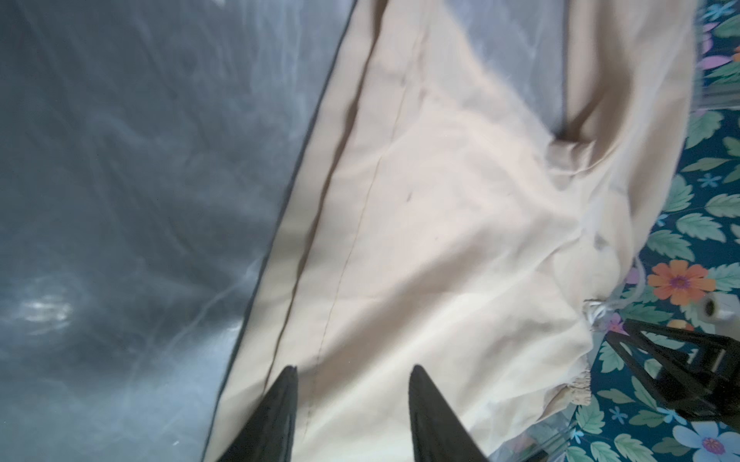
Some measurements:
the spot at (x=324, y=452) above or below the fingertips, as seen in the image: below
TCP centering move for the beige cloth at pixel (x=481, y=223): right: 9 cm / up: 2 cm
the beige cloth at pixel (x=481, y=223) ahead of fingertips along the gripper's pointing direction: 9 cm
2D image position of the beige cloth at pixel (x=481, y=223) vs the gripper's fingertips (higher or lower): higher
